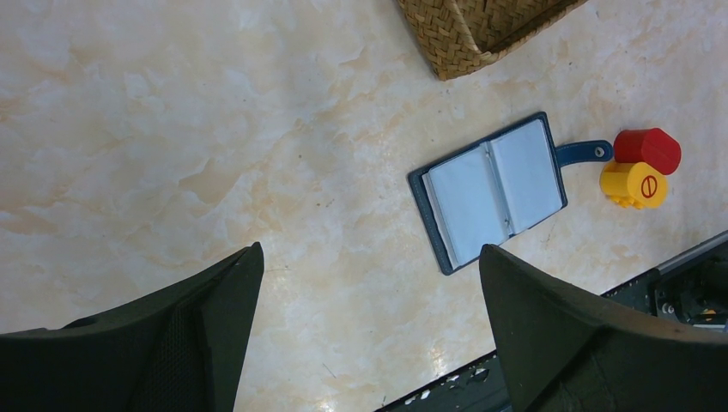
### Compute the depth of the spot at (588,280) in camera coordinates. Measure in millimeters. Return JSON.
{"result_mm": 417}

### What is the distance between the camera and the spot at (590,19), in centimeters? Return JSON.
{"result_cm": 37.1}

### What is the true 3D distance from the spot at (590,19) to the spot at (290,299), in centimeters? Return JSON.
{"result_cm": 39.8}

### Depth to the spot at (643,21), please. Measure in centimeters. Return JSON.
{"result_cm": 39.6}

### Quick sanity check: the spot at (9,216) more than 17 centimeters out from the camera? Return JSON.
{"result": true}

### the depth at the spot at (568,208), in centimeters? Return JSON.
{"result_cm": 39.4}

